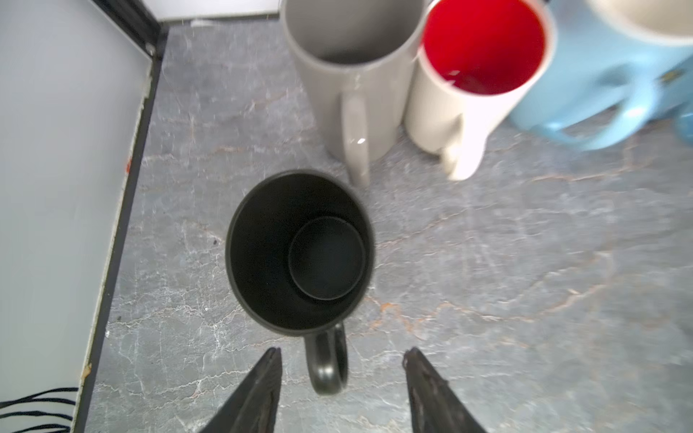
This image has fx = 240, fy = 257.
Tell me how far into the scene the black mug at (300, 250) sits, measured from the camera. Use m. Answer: Depth: 0.221m.
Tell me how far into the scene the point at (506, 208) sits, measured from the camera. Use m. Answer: Depth: 0.214m.
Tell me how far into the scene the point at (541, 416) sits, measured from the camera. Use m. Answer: Depth: 0.183m.
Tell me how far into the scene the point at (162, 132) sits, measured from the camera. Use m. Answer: Depth: 0.263m.
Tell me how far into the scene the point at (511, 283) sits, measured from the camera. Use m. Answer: Depth: 0.202m.
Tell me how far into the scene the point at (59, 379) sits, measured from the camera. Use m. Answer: Depth: 0.243m.
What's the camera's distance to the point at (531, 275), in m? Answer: That's 0.202m.
